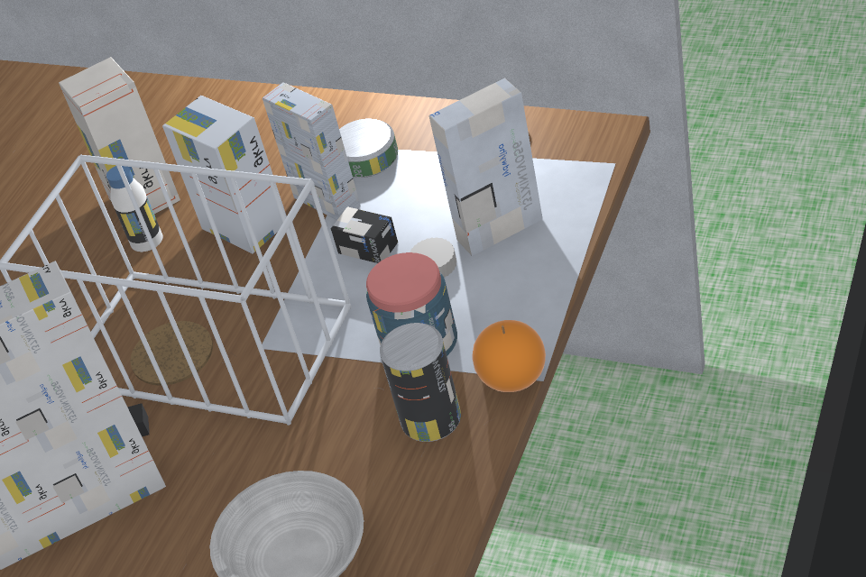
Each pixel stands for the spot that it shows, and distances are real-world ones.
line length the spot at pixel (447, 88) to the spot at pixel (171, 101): 0.40 m
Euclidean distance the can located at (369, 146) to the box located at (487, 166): 0.25 m
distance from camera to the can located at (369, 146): 1.91 m
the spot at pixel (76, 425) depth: 1.50 m
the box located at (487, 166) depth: 1.71 m
